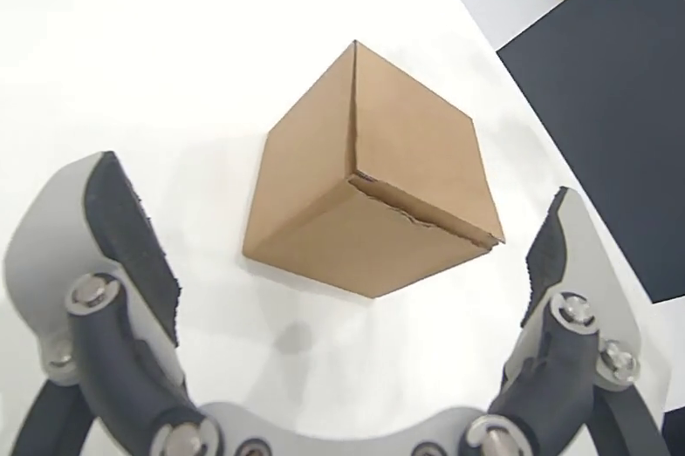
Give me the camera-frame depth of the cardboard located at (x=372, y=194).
~15.0 centimeters
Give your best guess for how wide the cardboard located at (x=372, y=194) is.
~11.8 centimeters
